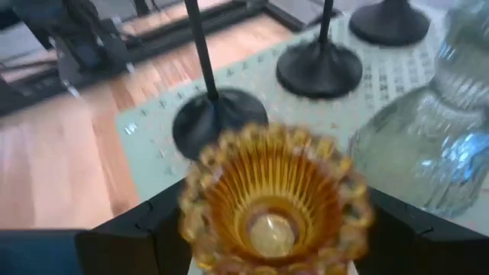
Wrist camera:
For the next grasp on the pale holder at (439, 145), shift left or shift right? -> Right
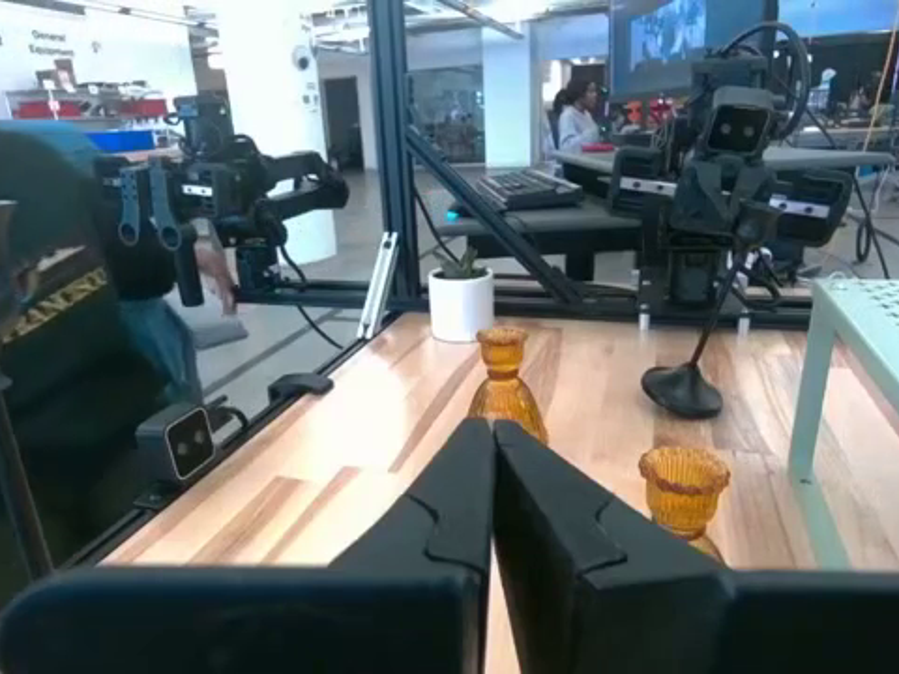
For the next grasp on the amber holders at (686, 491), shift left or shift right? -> Right
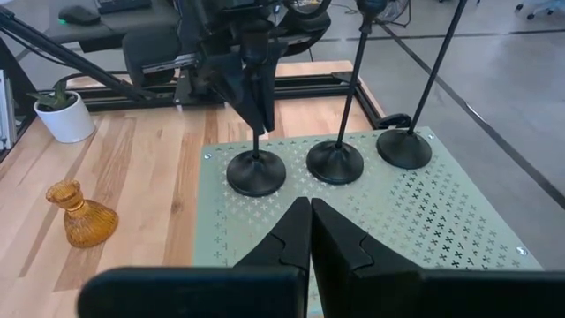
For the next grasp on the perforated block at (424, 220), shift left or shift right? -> Right
